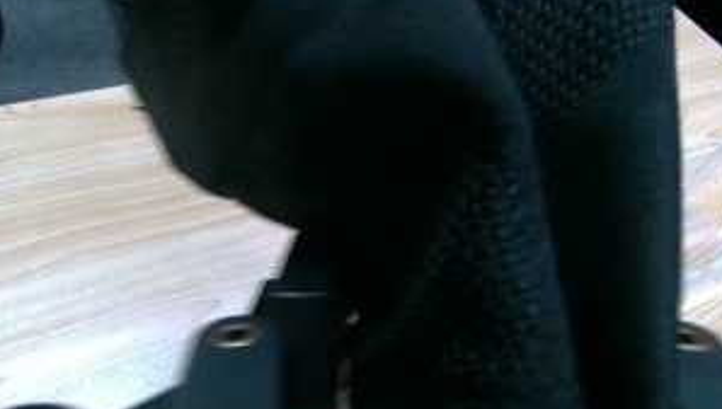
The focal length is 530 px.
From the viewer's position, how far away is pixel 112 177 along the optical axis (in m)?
0.375

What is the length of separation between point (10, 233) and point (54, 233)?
0.022m

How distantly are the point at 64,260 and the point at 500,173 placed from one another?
1.032ft

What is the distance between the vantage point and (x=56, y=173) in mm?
351

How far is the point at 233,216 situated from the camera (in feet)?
1.365

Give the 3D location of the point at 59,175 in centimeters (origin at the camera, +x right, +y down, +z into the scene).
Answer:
(-19.9, -1.9, 35.2)

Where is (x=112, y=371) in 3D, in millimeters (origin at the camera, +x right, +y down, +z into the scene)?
(-132, 89, 280)

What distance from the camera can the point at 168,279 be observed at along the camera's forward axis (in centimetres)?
34.3

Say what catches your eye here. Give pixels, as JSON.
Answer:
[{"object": "bag", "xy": [468, 175]}]

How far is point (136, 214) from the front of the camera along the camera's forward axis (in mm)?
364

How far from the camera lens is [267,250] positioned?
0.413 m

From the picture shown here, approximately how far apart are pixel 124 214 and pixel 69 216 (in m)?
0.035

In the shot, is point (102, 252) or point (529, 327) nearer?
point (529, 327)

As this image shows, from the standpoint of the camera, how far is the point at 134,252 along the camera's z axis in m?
0.342

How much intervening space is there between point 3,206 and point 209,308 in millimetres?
133

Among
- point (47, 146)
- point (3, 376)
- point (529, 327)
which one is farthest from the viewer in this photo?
point (47, 146)

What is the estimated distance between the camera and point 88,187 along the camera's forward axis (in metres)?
0.358

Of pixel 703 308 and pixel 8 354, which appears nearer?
pixel 8 354
